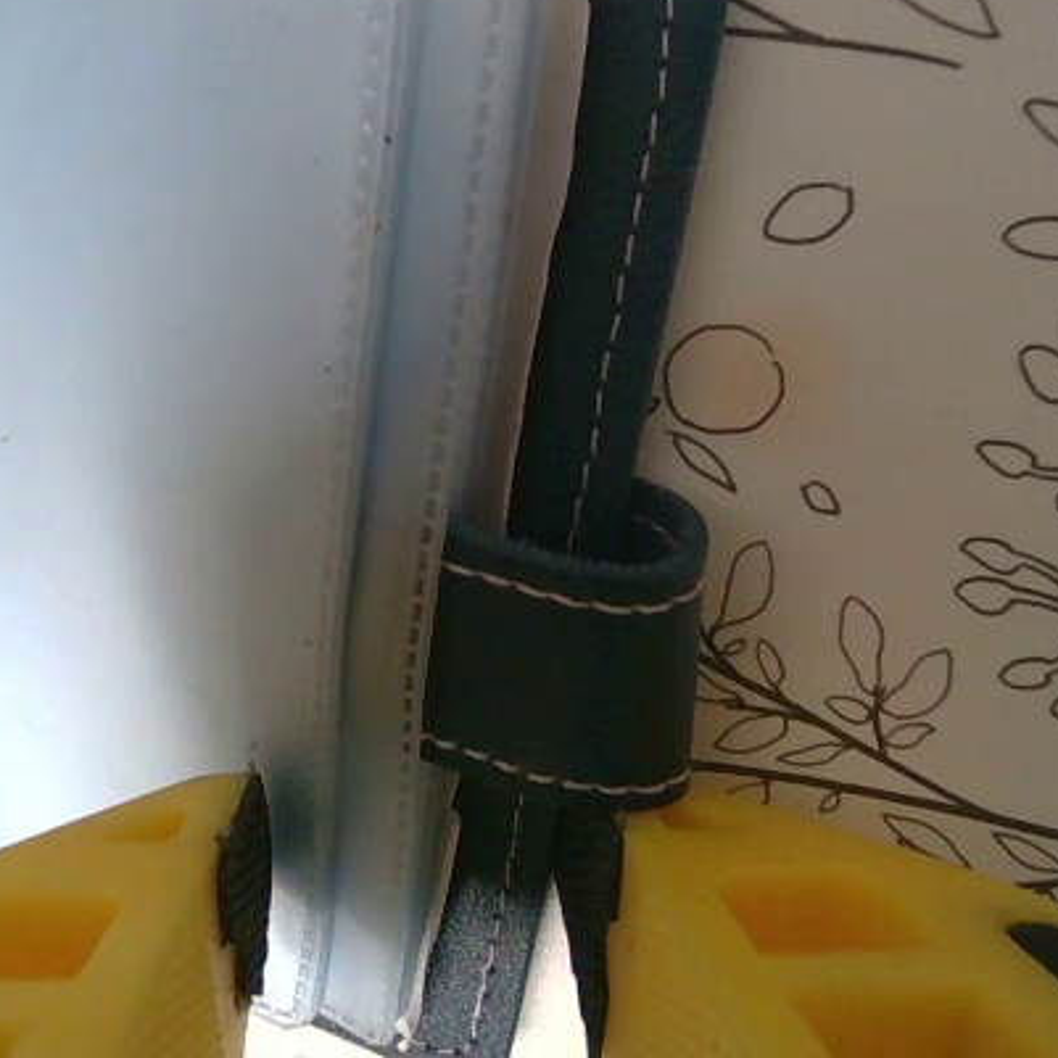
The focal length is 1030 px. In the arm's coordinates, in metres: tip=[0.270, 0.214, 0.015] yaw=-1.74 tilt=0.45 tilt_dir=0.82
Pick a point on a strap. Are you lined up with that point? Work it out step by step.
Strap: at (565, 660)
Going straight down, the gripper lands at: (419, 816)
Error right in the picture ≈ 0.016 m
Error up in the picture ≈ 0.022 m
Picture right, in the arm's axes = (cos(yaw), sin(yaw)) = (cos(-1.74), sin(-1.74)) = (-0.168, -0.986)
Picture up, in the arm's axes = (-sin(yaw), cos(yaw)) = (0.986, -0.168)
Move = error right · picture right + error up · picture up = 0.016 · (-0.168, -0.986) + 0.022 · (0.986, -0.168) = (0.019, -0.019) m
Goal = tip + move = (0.270, 0.214) + (0.019, -0.019) = (0.289, 0.195) m
Distance to move = √(0.019² + (-0.019)²) = 0.027 m
Lined up (within 0.02 m)? 0.027 ≥ 0.02, so no
